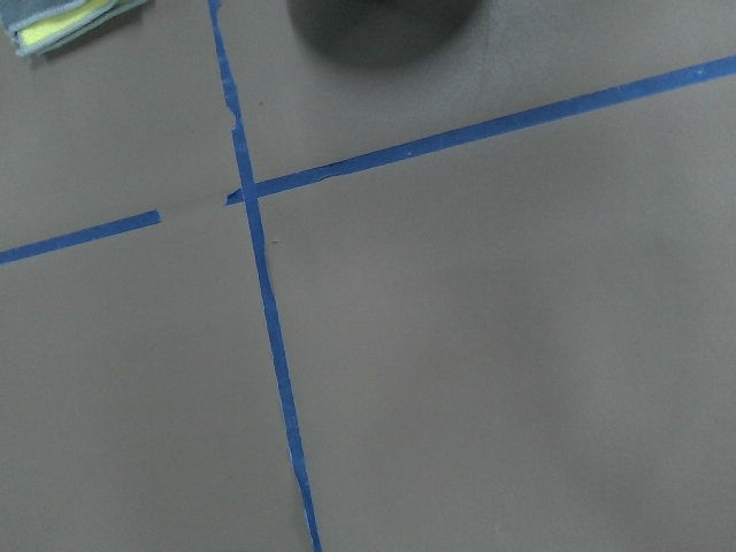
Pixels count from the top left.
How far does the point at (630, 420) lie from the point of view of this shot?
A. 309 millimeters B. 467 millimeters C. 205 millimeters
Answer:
A.
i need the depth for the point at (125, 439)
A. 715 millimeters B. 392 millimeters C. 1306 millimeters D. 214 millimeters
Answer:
B.
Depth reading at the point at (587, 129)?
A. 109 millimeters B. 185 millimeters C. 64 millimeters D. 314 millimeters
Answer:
D.
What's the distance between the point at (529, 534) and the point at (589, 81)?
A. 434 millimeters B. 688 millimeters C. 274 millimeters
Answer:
C.
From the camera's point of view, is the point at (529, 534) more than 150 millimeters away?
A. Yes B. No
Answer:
A.
